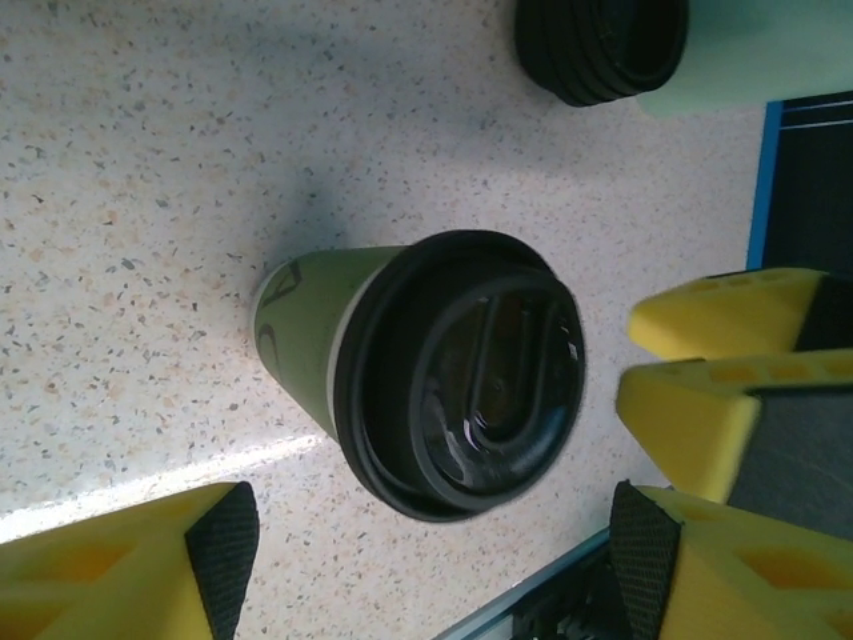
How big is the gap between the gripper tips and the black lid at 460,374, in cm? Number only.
5
